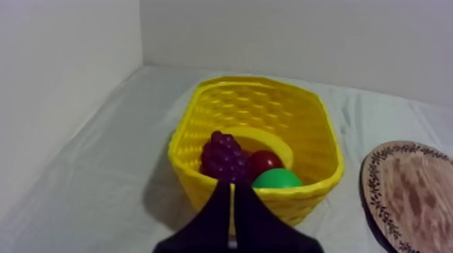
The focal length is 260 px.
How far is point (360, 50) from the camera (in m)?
0.622
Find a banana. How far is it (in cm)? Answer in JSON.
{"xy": [266, 140], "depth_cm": 41.0}
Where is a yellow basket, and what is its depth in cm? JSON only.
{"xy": [201, 118], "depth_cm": 40.3}
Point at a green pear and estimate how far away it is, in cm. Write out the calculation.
Pixel: (276, 179)
Endpoints: (257, 178), (297, 178)
Span in the image = 297 - 257 = 40 px
True span ≈ 4.9 cm
Depth = focal length * true span / span in the image = 260 * 4.9 / 40 = 31.9 cm
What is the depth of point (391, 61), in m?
0.615
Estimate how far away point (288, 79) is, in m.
0.700
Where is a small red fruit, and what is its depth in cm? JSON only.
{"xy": [265, 161], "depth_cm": 35.0}
